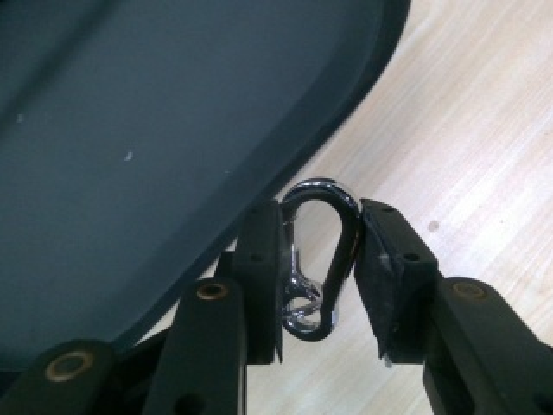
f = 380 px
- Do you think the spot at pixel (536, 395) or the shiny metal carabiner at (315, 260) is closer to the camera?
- It looks like the spot at pixel (536, 395) is nearer.
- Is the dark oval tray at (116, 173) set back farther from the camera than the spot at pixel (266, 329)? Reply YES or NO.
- YES
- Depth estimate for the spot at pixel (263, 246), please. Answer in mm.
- Around 84 mm.
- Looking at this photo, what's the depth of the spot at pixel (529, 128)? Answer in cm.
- Its depth is about 20.4 cm.
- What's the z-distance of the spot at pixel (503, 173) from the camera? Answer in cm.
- About 20.5 cm.
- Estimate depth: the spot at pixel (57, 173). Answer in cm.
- The depth is 17.2 cm.
